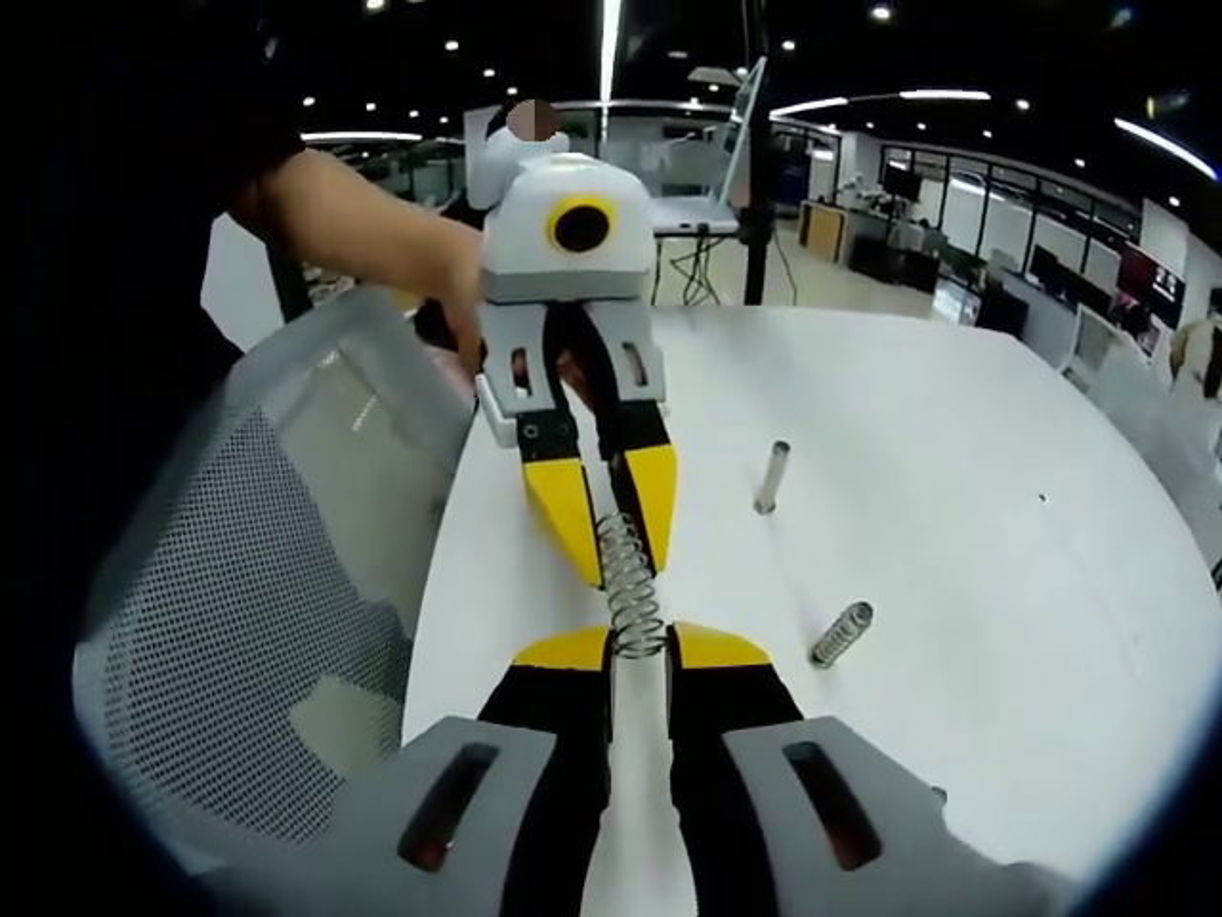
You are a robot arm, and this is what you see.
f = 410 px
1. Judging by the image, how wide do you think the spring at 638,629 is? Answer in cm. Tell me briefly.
The spring at 638,629 is approximately 1.6 cm in width.
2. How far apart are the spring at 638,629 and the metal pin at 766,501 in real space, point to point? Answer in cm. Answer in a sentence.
The vector from the spring at 638,629 to the metal pin at 766,501 has a length of 18.3 cm.
